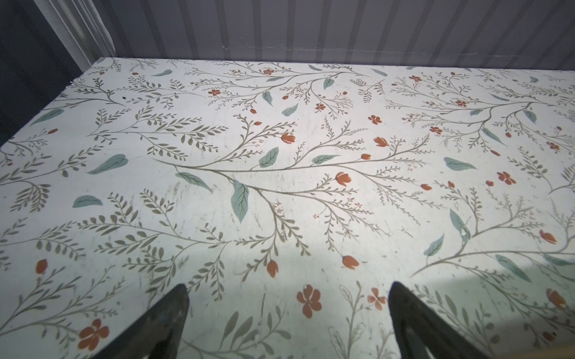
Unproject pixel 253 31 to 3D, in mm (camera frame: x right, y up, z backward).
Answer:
(-59, 238, -346)

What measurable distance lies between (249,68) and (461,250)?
0.332 m

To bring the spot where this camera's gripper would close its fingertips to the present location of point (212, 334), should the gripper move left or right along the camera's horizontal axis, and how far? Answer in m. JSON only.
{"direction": "left", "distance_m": 0.044}

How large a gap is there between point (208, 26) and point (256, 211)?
330 mm

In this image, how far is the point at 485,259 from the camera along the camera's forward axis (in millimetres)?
156

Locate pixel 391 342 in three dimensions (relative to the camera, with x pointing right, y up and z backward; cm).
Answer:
(6.3, -9.2, -12.2)

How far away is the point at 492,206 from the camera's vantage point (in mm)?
186

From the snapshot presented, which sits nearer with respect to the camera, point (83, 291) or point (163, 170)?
point (83, 291)

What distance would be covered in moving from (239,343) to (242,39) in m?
0.400

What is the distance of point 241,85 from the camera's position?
0.285m

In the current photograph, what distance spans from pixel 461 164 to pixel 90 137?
1.291ft

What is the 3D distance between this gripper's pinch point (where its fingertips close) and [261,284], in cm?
4.9

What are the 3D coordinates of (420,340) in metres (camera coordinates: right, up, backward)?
(0.048, -0.054, -0.073)

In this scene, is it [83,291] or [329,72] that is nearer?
[83,291]

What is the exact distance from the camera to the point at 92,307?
124 millimetres

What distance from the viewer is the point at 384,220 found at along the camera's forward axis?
0.171 meters

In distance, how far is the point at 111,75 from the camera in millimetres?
284

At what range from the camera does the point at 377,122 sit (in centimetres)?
25.2

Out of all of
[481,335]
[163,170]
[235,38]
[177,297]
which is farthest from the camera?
[235,38]

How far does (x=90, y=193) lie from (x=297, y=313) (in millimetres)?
192

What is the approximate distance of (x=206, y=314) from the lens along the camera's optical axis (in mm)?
125

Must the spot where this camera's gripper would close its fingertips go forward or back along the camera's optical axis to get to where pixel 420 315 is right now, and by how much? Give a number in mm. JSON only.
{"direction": "back", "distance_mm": 21}

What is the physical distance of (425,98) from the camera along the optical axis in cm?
29.2

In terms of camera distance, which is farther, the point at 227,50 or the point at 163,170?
the point at 227,50

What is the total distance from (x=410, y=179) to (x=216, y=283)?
0.193 meters

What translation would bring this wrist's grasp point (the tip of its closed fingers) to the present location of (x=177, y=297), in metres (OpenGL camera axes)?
(-0.046, 0.004, 0.008)

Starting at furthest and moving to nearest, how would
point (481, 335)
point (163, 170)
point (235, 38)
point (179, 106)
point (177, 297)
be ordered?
point (235, 38)
point (179, 106)
point (163, 170)
point (481, 335)
point (177, 297)
